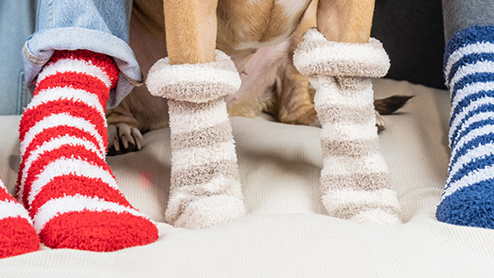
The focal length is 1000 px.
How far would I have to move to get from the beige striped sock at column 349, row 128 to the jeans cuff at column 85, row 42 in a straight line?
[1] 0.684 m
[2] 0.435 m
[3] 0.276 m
[3]
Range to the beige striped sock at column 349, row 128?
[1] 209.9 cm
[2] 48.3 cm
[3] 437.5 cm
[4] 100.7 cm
[4]
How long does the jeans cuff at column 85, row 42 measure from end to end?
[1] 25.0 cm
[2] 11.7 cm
[2]
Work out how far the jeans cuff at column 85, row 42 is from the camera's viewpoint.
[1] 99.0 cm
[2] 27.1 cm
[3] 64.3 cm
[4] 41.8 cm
[1]
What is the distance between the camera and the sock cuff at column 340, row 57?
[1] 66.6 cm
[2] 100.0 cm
[2]
